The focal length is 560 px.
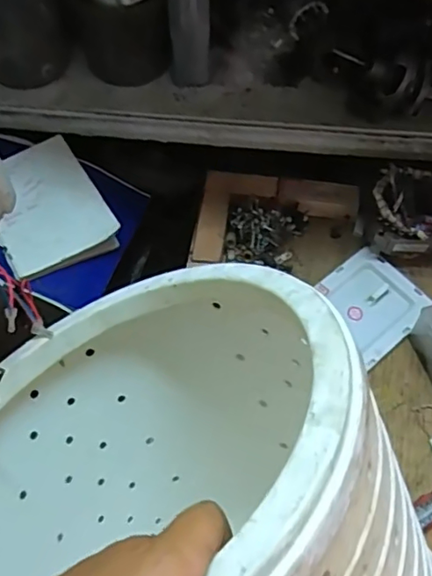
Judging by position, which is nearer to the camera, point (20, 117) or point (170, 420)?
point (170, 420)

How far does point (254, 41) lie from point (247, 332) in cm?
50.2

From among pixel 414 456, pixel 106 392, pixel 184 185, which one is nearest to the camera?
pixel 106 392

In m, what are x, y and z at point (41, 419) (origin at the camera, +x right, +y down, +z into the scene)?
(-0.146, 0.109, 0.471)

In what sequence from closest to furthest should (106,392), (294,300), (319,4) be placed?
(294,300) < (106,392) < (319,4)

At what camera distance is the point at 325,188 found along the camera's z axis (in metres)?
0.813

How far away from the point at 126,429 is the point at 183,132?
1.555ft

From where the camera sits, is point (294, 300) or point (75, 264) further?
point (75, 264)

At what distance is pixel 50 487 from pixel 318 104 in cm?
62.2

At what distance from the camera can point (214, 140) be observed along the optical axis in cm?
81.1

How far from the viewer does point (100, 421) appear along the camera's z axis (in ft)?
1.661

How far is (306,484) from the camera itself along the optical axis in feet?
0.775

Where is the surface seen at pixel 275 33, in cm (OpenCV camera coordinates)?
(8.5, -36.4, 77.9)

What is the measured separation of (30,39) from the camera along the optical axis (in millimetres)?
786

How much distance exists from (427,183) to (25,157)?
584 mm

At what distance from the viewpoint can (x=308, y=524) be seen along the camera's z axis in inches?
9.01

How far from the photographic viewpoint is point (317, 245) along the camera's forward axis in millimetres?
802

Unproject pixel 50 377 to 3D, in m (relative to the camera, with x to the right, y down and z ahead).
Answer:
(-0.137, 0.074, 0.465)

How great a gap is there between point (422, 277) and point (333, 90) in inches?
11.76

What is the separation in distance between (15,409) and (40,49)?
579 mm

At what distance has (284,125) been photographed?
78.4cm

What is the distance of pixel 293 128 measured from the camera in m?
0.791

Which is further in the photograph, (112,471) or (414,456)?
(414,456)
